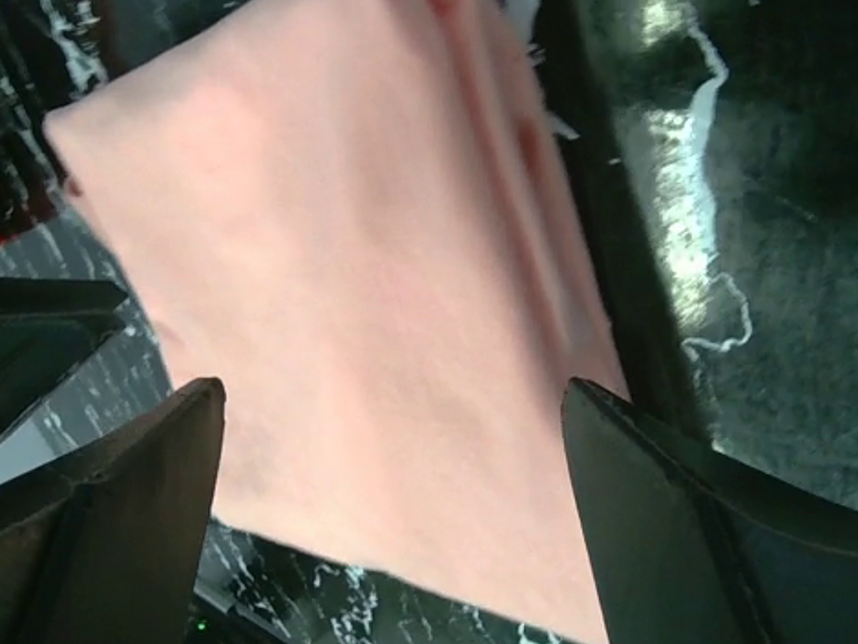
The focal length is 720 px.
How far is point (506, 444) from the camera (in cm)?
19.3
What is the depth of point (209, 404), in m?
0.14
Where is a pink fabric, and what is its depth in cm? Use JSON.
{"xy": [325, 186], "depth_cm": 19.0}
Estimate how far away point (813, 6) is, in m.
0.13
